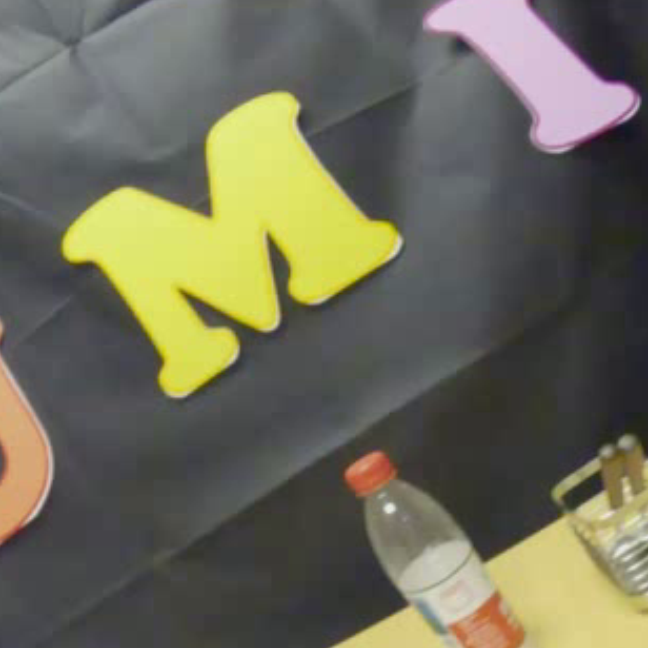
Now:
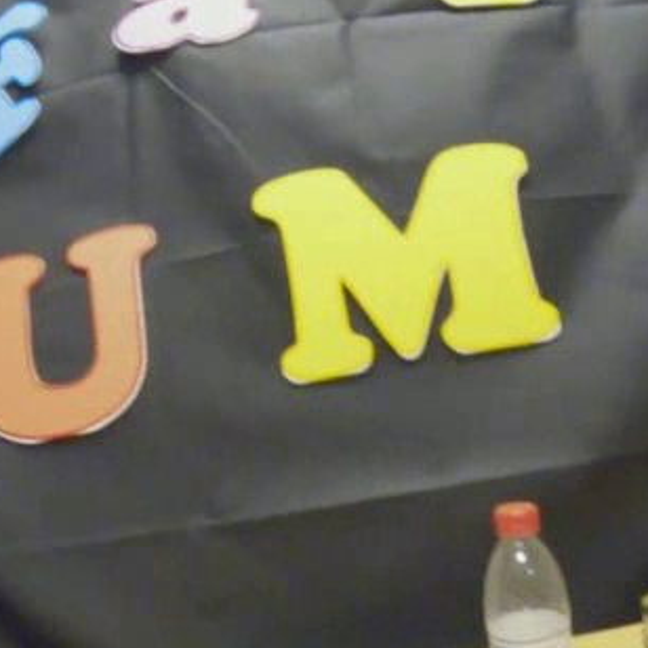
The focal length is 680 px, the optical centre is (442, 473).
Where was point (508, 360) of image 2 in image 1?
[364, 291]
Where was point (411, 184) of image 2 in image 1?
[197, 169]
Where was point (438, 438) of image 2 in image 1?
[332, 391]
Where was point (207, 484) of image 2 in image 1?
[152, 517]
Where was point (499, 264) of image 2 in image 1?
[314, 206]
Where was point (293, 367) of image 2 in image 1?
[172, 383]
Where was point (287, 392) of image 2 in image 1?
[179, 408]
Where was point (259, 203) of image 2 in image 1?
[71, 249]
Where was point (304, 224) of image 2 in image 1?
[118, 250]
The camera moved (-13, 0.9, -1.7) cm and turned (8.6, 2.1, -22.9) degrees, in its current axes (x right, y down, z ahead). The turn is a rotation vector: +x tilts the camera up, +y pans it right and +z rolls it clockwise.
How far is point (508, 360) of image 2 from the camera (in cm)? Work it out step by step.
In image 1: (364, 291)
Lens distortion: too large to triangulate
Depth ~ 85.0 cm
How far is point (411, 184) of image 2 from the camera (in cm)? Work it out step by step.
In image 1: (197, 169)
Lens distortion: too large to triangulate
Depth ~ 81.8 cm
